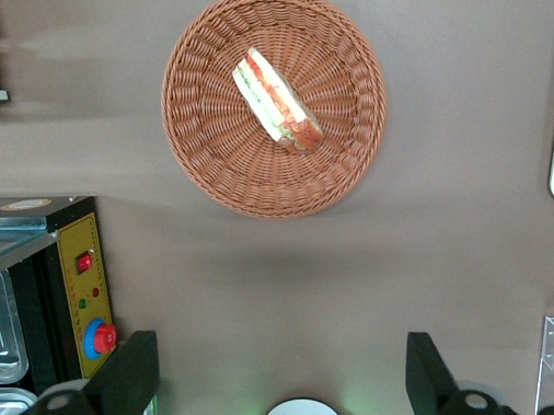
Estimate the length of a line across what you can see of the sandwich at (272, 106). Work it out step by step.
Physical size: about 5.1 cm
Edge pixels: (258, 118), (293, 90)
Apparent size = sqrt((293 - 258)^2 + (118 - 90)^2) = 45 px
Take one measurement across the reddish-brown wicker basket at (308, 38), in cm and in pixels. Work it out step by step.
Physical size: about 28.9 cm
Edge pixels: (162, 102), (385, 102)
Apparent size = 385 - 162 = 223 px
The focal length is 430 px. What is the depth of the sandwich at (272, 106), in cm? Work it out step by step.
Distance from the camera = focal length * physical size / apparent size = 430 * 5.1 / 45 = 48.7 cm
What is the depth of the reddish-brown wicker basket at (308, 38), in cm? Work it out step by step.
Distance from the camera = focal length * physical size / apparent size = 430 * 28.9 / 223 = 55.7 cm
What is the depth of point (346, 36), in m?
0.532
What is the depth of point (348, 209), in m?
0.638
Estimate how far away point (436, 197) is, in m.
0.631
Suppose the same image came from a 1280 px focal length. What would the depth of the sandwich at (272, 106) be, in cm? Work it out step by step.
Distance from the camera = focal length * physical size / apparent size = 1280 * 5.1 / 45 = 145.1 cm
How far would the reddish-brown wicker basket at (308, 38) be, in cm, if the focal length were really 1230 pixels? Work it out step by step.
Distance from the camera = focal length * physical size / apparent size = 1230 * 28.9 / 223 = 159.4 cm
